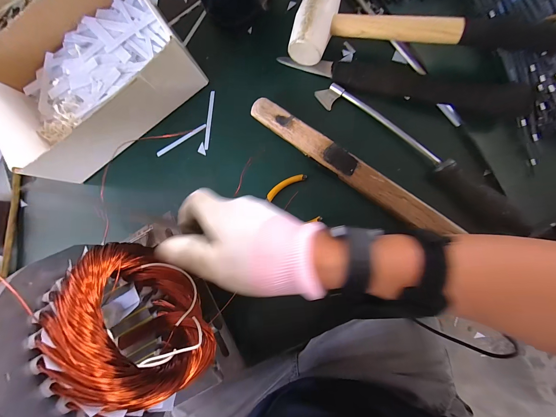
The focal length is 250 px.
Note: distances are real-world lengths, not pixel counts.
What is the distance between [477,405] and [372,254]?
113.2cm

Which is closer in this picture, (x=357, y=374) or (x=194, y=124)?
(x=194, y=124)

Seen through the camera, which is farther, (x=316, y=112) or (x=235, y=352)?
(x=316, y=112)

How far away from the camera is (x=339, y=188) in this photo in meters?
0.296

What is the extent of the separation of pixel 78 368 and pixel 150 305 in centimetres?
10.1

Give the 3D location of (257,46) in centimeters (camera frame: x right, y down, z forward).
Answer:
(-2.7, -21.7, 33.1)

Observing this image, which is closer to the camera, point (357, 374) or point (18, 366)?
point (18, 366)

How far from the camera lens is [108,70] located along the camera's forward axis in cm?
32.2

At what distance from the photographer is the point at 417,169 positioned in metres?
0.273

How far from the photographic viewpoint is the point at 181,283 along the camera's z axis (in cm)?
23.7

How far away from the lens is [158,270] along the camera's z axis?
238 millimetres

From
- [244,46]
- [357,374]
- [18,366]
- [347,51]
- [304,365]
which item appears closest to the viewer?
[18,366]

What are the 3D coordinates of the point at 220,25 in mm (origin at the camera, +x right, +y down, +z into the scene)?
(-79, -255, 343)

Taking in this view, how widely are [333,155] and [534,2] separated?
23.5cm

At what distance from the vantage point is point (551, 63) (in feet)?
0.766

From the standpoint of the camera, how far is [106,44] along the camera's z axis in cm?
32.6

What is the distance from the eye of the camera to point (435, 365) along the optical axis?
0.389m

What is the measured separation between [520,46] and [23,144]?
1.885ft

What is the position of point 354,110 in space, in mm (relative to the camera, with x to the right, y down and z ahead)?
(92, -116, 293)

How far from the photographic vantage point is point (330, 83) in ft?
0.985

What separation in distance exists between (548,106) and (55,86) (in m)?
0.572

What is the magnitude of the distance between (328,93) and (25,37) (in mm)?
402

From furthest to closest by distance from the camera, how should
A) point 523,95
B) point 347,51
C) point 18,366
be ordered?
point 347,51 > point 523,95 > point 18,366
